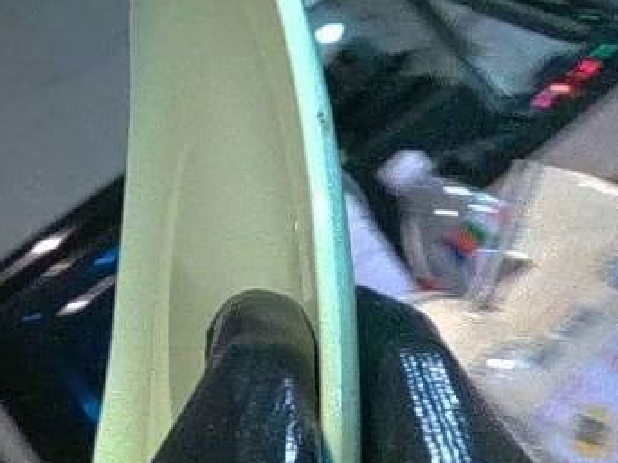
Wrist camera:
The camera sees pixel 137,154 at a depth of 8.6 inches.
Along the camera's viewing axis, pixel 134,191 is 8.7 inches out.
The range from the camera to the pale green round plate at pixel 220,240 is 6.9 inches.
